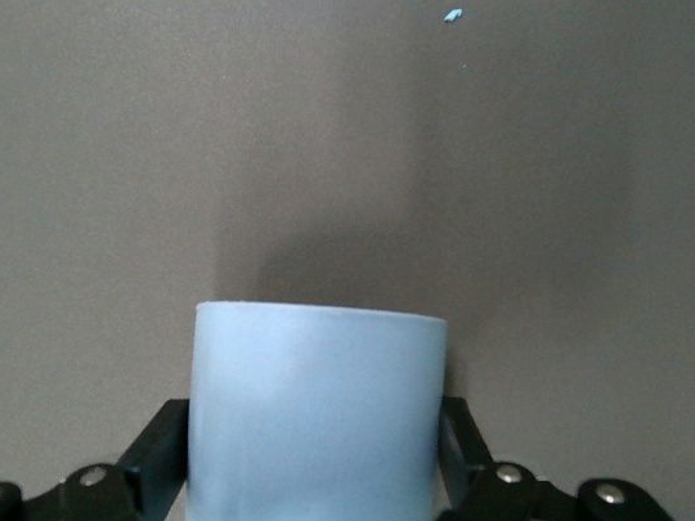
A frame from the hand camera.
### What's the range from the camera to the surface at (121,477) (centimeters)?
around 11.1 cm

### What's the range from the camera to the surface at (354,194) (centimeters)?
around 19.6 cm

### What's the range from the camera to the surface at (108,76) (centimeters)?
around 19.6 cm

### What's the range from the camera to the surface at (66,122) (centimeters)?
around 19.5 cm

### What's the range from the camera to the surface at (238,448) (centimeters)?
around 12.6 cm

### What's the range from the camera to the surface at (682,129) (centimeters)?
around 19.8 cm

